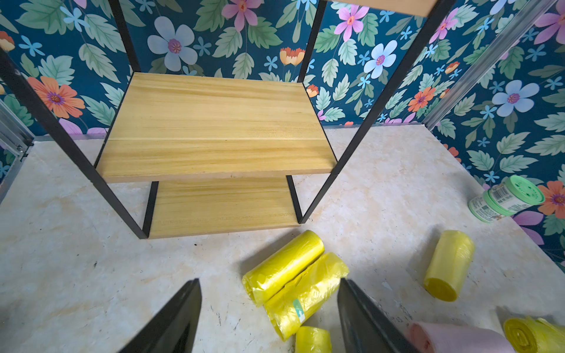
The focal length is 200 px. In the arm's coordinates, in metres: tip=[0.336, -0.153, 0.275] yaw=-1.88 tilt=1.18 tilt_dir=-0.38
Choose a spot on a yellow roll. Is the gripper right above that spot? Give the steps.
Yellow roll: at (446, 274)
Going straight down, the gripper lands at: (244, 334)
Offset right in the picture ≈ 0.357 m
Offset up in the picture ≈ 0.084 m
Picture right, in the arm's axes = (cos(yaw), sin(yaw)) = (cos(-1.88), sin(-1.88)) = (-0.304, -0.953)
Picture up, in the arm's axes = (-sin(yaw), cos(yaw)) = (0.953, -0.304)
Move = offset right * picture right + offset up * picture up = 0.357 * (-0.304, -0.953) + 0.084 * (0.953, -0.304) = (-0.028, -0.366) m
Target = tip + move = (0.336, -0.153) + (-0.028, -0.366) = (0.308, -0.519) m
Length of the move = sqrt((-0.028)^2 + (-0.366)^2) = 0.367 m
Lined up (within 0.02 m)? 0.367 >= 0.02, so no
